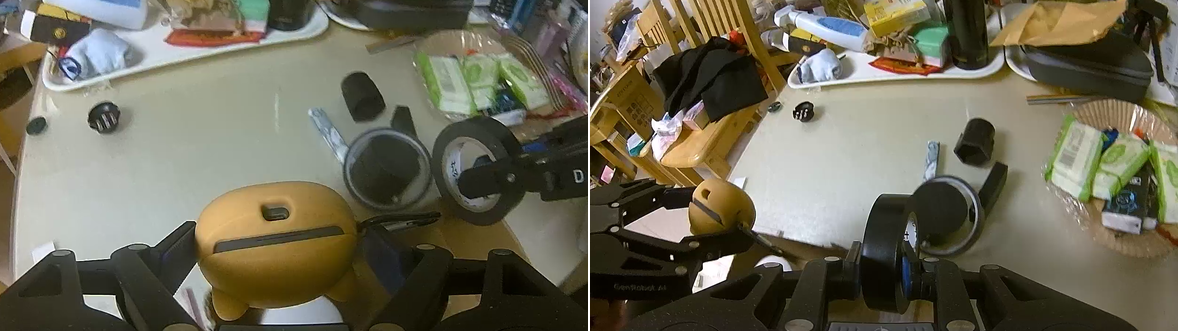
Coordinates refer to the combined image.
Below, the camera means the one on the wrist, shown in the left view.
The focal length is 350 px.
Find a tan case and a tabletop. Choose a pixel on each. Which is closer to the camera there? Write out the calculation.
Tan case: pixel (276, 249), depth ≈ 12.6 cm
Tabletop: pixel (201, 137), depth ≈ 37.7 cm
Depths: 12.6 < 37.7
Answer: tan case
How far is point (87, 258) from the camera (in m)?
0.28
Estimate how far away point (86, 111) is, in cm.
39.1
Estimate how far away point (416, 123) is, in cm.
40.9
